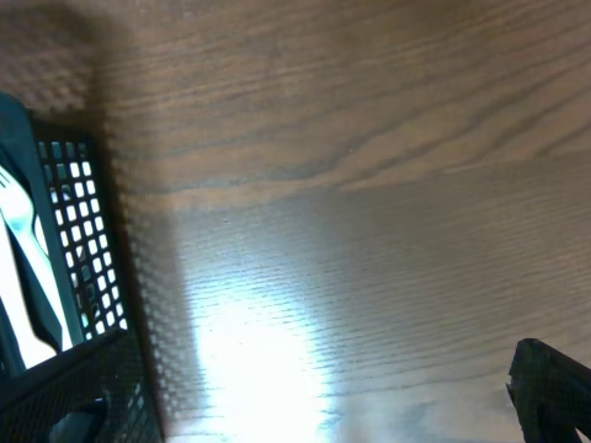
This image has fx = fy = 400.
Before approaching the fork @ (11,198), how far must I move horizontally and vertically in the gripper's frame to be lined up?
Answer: 21.5 centimetres left / 2.9 centimetres down.
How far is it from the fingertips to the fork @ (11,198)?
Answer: ~28.3 centimetres.
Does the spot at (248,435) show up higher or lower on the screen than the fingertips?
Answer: Lower.
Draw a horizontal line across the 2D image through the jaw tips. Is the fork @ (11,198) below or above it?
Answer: Above.
